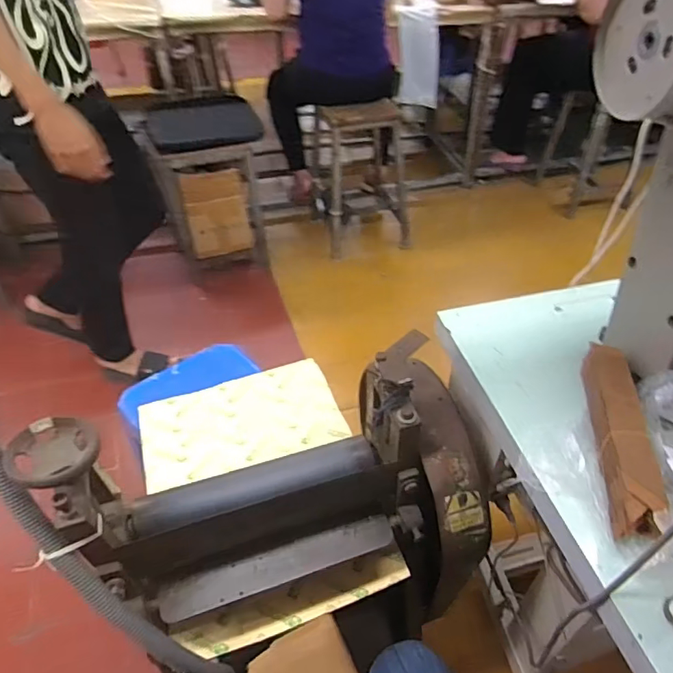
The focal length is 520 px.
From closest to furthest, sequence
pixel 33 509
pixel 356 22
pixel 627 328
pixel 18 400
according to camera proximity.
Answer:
pixel 33 509 < pixel 627 328 < pixel 18 400 < pixel 356 22

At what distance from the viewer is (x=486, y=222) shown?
225.2cm

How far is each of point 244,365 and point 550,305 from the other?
61.6 cm

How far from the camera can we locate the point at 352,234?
2413mm

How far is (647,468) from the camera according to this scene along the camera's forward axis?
0.475 meters

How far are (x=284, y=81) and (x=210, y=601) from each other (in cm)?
203.2

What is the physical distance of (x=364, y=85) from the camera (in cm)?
210.8

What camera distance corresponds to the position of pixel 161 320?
1.926 meters

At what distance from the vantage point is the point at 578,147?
2.392 m

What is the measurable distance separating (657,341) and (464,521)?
32.1 cm

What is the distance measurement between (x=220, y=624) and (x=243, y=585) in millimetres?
95

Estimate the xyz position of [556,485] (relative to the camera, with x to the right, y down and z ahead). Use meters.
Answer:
(0.238, 0.161, 0.516)

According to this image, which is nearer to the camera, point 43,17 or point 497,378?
point 497,378

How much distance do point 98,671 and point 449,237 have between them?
6.224 ft

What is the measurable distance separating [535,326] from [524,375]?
0.366 ft

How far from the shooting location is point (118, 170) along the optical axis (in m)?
1.414

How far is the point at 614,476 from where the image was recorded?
48.5 centimetres

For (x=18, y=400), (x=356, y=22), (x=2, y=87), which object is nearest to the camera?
(x=2, y=87)

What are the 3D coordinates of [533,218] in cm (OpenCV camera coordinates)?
(82.0, -45.9, 215.0)

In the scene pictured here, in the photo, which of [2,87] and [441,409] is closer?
[441,409]

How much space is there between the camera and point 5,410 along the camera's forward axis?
1503 millimetres

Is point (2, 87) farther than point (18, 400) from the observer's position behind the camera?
No

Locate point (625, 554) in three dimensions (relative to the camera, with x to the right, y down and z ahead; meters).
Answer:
(0.281, 0.212, 0.446)
